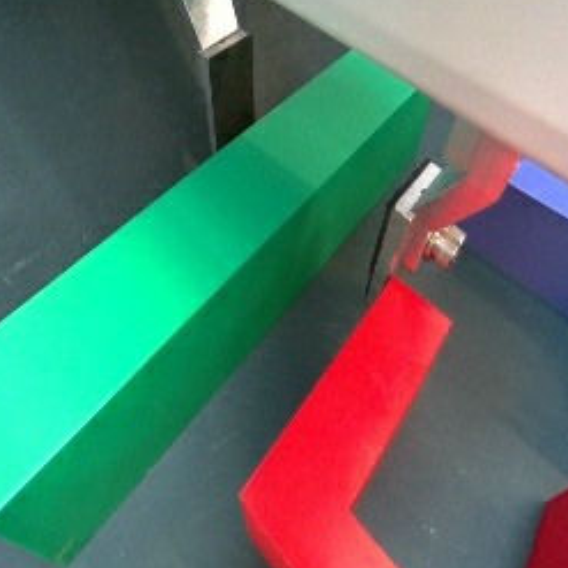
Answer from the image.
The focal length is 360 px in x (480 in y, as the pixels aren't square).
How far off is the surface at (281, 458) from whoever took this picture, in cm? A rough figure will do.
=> 9 cm
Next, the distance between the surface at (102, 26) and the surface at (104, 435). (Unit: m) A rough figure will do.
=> 0.12 m
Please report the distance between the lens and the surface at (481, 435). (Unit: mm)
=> 120 mm
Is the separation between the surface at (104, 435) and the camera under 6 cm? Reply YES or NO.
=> NO
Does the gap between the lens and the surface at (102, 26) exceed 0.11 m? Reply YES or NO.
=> YES
